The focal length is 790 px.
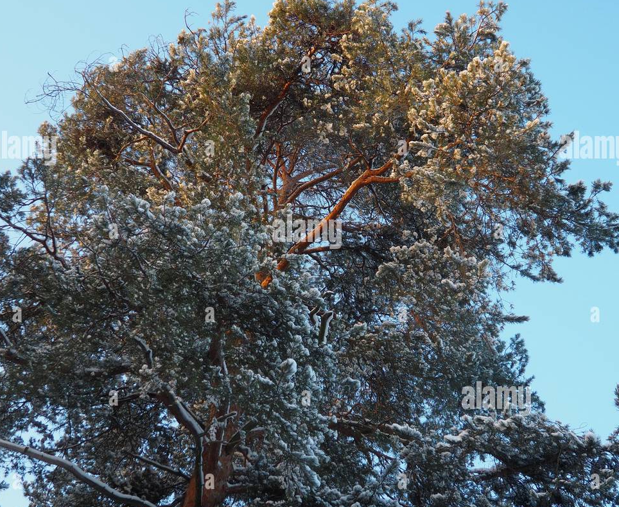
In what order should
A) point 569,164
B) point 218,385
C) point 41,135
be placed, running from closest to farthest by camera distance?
point 218,385, point 569,164, point 41,135

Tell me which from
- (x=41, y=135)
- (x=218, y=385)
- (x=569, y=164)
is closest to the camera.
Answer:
(x=218, y=385)

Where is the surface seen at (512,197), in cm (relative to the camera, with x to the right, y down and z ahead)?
(279, -77, 1084)

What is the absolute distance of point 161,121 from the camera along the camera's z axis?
1386cm

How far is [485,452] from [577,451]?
3.72 feet

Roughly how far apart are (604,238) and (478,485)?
382 centimetres

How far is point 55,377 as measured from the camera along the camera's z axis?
958cm

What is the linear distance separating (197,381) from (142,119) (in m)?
6.72

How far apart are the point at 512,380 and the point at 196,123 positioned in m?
6.78

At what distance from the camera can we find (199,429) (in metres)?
9.32

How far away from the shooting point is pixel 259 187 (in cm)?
1113

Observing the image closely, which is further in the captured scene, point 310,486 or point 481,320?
point 481,320

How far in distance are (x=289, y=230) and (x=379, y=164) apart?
9.96 feet

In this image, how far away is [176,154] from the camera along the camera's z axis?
1297 cm

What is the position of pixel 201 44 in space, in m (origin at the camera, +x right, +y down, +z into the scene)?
(-1.72, -3.32, 12.52)

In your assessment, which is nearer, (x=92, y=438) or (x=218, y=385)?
(x=218, y=385)

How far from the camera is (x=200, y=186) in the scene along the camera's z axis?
10615mm

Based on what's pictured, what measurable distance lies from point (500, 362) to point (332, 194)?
4.57m

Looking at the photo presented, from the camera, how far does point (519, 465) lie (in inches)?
403

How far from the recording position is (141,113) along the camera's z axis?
46.1 feet

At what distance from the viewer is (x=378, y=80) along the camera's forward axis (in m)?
12.0

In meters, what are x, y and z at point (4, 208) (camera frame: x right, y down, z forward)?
(-4.12, -0.61, 10.59)
